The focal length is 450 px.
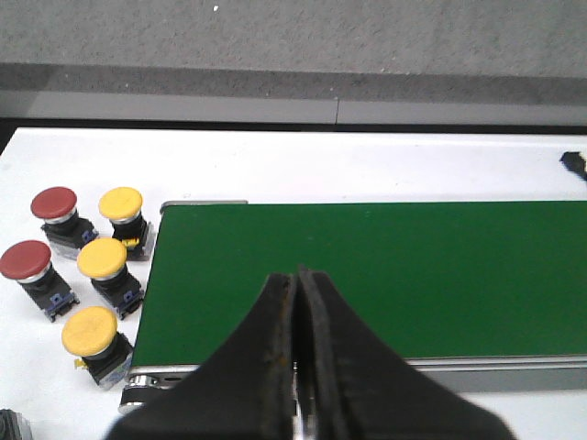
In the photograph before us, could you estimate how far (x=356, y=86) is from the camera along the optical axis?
55.1 cm

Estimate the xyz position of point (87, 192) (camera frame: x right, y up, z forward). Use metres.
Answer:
(-0.233, 0.011, 0.514)

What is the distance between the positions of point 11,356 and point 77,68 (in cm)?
31.7

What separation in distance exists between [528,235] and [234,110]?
36.5 centimetres

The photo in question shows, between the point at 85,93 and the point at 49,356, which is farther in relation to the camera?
the point at 85,93

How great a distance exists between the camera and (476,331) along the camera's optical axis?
34.1 centimetres

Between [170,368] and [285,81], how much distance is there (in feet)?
1.161

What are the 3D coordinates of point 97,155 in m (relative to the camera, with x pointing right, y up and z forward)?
(-0.239, 0.056, 0.555)

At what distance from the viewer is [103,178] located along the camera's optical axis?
0.529 metres

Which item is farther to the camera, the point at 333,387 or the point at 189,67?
the point at 189,67

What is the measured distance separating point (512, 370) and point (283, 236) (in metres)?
0.205

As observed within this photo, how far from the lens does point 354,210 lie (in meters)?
0.417

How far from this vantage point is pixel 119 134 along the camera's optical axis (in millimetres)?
582

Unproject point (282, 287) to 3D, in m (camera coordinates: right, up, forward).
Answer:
(-0.003, -0.019, 0.102)

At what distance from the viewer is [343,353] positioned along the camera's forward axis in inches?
2.92

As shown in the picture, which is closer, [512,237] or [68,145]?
[512,237]

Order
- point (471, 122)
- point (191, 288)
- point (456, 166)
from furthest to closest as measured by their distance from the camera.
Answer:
point (471, 122) → point (456, 166) → point (191, 288)

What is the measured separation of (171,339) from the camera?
329 mm

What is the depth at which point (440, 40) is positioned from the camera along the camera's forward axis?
0.572m

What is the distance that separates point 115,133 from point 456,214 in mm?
425

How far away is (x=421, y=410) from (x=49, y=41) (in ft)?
2.049

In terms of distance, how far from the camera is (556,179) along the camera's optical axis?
55.2cm

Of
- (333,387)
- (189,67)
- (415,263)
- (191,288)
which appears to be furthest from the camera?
(189,67)
